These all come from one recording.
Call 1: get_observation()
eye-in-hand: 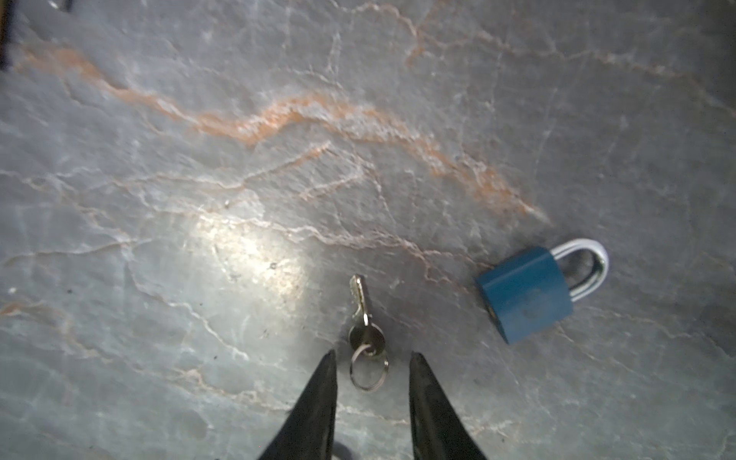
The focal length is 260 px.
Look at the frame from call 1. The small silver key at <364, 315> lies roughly 0.018 metres from the fingertips.
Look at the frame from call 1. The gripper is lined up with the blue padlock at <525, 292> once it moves 0.051 metres right and 0.030 metres up.
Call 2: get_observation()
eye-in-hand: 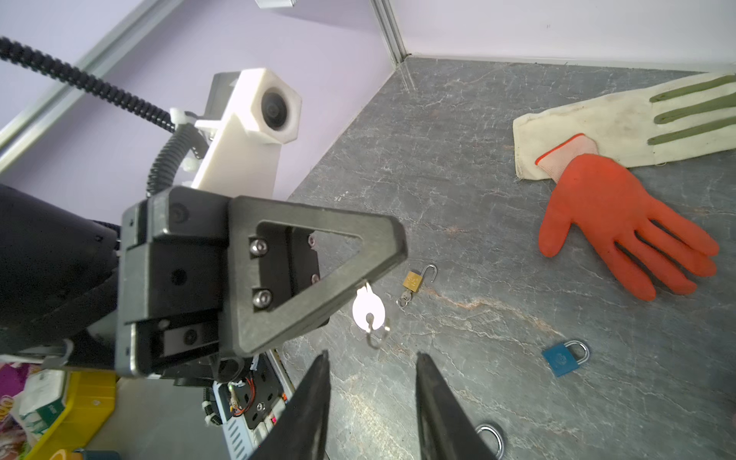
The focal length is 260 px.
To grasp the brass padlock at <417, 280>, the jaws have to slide right.
